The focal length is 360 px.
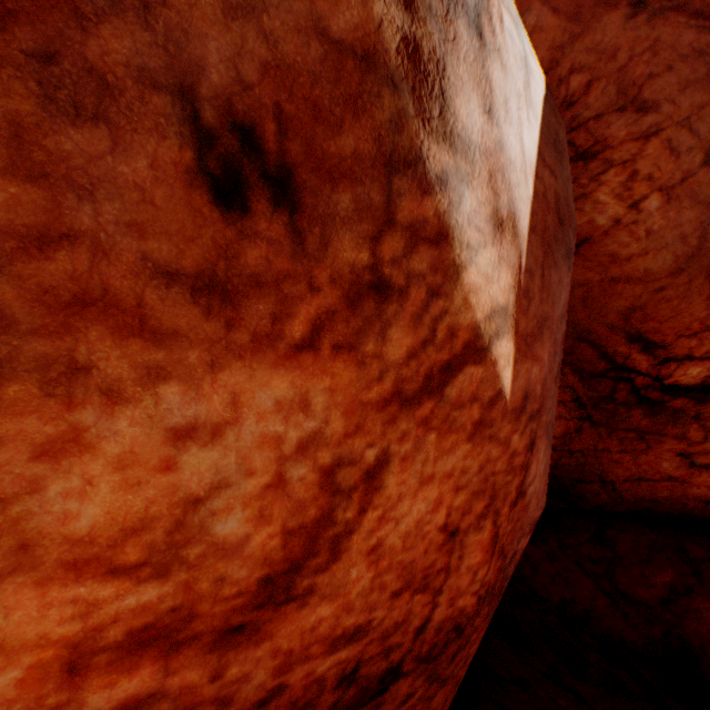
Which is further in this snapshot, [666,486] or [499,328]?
[666,486]

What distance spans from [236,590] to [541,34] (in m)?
8.49

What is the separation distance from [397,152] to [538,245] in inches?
84.0

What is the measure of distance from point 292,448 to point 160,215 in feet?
3.90

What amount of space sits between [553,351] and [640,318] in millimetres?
3550

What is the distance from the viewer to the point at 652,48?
5.41 meters

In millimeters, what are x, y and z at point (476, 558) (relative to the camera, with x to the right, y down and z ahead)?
(1061, 1779, 3102)

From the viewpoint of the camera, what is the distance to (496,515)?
3105 mm

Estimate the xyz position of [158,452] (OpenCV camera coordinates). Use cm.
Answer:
(-82, 41, 148)

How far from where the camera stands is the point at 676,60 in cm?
538

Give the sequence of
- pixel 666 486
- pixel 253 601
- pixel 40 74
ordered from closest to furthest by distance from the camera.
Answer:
pixel 40 74 → pixel 253 601 → pixel 666 486

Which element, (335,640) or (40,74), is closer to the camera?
(40,74)

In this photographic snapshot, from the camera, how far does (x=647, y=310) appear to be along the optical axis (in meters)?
5.86

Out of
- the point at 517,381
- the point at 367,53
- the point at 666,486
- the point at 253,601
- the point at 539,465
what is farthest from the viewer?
the point at 666,486

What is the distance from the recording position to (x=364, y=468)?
2137 millimetres

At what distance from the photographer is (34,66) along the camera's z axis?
101 cm

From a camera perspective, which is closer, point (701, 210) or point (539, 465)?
point (539, 465)

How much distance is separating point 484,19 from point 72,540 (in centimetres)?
349

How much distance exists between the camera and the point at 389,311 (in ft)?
6.25

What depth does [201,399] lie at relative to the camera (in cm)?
152

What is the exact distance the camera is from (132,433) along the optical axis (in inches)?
55.6

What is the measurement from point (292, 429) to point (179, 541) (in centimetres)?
71

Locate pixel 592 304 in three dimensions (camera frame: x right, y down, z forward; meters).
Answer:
(4.23, -0.90, 6.32)
